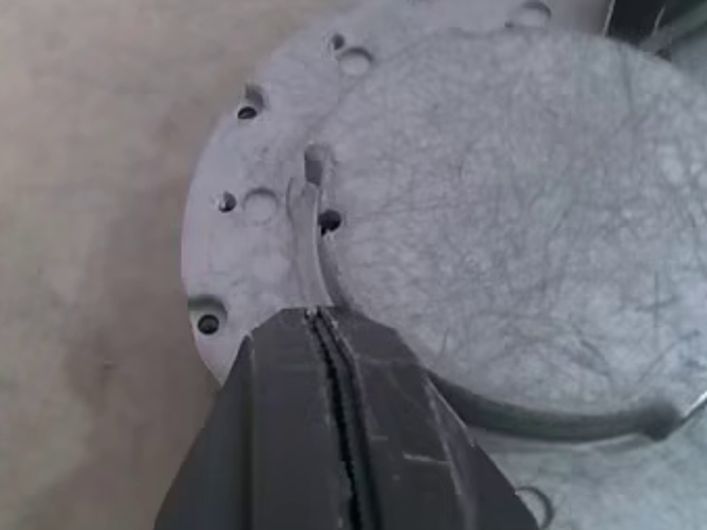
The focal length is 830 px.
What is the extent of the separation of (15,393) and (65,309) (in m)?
0.017

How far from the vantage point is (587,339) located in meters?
0.102

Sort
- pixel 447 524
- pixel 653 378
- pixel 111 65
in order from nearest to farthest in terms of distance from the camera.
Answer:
1. pixel 447 524
2. pixel 653 378
3. pixel 111 65

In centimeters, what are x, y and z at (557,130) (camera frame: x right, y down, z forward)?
(2.7, -1.8, 11.7)

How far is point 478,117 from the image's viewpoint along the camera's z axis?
11.7 cm

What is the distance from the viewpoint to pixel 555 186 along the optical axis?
113 mm

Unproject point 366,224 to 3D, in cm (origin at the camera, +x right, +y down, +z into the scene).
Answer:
(0.1, -0.5, 10.8)

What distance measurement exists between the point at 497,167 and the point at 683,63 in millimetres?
38

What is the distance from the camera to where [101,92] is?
16.4 centimetres

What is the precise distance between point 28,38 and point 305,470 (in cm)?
14.2

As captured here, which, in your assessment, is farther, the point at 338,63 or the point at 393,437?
the point at 338,63

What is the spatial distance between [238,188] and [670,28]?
0.067m

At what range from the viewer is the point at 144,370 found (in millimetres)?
130

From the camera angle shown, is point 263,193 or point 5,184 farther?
point 5,184

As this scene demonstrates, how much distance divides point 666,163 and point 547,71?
0.067 ft

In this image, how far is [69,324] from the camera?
0.134 metres

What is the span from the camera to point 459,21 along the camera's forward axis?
0.449 ft

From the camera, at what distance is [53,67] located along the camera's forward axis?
6.57 inches

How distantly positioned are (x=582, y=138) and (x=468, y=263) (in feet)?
0.084

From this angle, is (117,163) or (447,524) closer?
(447,524)

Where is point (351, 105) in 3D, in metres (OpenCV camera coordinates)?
(0.000, -0.022, 0.116)

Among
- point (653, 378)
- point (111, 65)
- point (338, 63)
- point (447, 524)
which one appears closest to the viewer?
point (447, 524)

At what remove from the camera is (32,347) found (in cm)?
13.1
